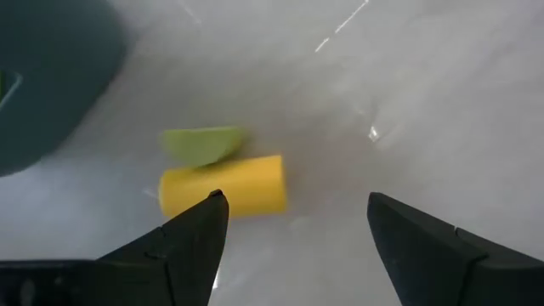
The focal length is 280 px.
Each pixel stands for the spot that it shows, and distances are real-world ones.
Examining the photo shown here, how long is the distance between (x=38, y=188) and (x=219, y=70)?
0.455 feet

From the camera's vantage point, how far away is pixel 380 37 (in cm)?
15.4

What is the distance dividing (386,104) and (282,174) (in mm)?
73

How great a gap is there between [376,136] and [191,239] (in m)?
0.124

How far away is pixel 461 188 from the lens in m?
0.158

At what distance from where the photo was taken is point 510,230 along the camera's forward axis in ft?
0.520

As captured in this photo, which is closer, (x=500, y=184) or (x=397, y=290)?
(x=397, y=290)

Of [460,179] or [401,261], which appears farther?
[460,179]

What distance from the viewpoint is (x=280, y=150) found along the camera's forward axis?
0.163 m

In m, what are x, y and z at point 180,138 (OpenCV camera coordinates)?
(-0.048, -0.009, 0.141)

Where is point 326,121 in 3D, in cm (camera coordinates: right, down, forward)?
(3.0, -2.0, 16.0)

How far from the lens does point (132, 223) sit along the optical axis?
0.172 m

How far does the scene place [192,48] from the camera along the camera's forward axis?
0.161 meters

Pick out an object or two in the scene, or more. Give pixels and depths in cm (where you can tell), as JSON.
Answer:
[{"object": "yellow round block", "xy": [223, 186]}, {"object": "pale yellow-green block", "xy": [202, 144], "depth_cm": 14.0}]

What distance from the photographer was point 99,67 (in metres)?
0.135

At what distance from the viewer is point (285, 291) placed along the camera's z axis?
170 mm

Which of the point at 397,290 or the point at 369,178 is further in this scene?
the point at 369,178

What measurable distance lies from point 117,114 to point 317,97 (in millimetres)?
121
